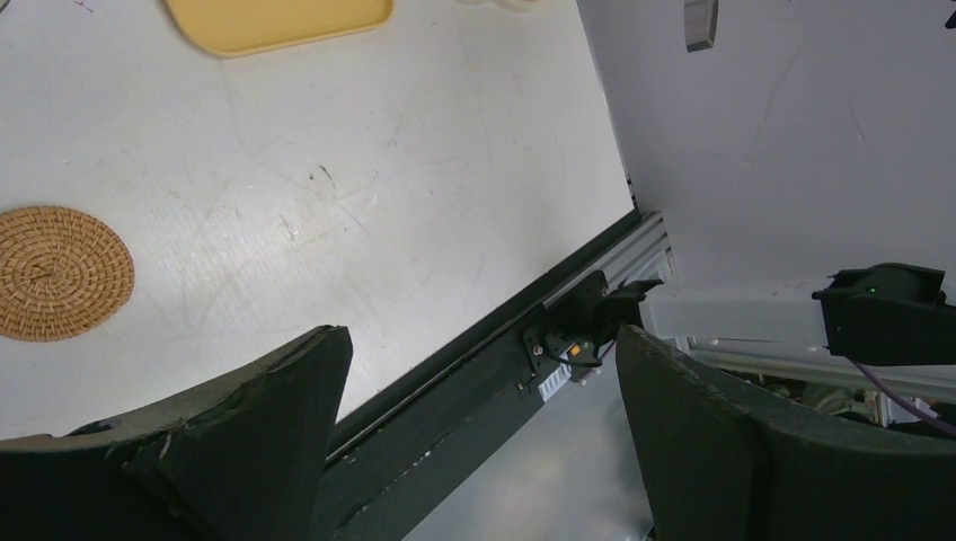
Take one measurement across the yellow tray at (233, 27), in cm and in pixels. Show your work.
Physical span ≈ 18.6 cm
Opposite edges: (179, 28), (375, 28)
Span in the image = 375 - 179 = 196 px
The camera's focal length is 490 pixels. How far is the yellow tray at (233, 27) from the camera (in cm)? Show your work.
Depth = focal length * physical span / span in the image = 490 * 18.6 / 196 = 46.5 cm
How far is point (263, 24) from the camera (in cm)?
44.7
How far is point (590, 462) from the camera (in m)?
0.77
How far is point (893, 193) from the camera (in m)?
0.64
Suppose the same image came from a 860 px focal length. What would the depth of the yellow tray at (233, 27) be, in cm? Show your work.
Depth = focal length * physical span / span in the image = 860 * 18.6 / 196 = 81.6 cm
